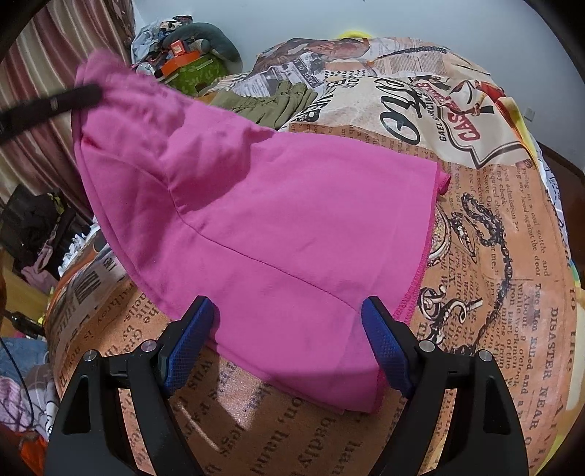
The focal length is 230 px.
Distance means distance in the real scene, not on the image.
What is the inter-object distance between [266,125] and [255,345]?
334 millimetres

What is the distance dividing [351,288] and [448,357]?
0.205 feet

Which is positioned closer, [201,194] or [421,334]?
[421,334]

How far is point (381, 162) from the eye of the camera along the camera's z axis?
168 millimetres

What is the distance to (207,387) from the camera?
87 mm

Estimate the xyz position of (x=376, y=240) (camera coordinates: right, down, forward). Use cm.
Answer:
(5.5, -0.1, 13.0)

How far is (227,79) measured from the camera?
878 millimetres

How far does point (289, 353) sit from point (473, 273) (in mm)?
162

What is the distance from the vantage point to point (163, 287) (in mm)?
120

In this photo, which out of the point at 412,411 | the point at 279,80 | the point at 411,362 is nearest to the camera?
the point at 412,411

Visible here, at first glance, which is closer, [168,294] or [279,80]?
[168,294]

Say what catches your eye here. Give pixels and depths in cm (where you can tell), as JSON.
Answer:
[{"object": "printed newspaper-pattern cover", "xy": [494, 220]}, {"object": "pink pants", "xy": [293, 227], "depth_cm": 13.7}]

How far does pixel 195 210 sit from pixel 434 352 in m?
0.162

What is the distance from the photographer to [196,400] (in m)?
0.082

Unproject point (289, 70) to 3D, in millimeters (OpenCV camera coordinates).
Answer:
(13, -511, 528)

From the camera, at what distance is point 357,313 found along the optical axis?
10.6 centimetres

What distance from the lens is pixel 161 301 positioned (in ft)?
0.387

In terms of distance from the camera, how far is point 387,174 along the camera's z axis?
162 millimetres
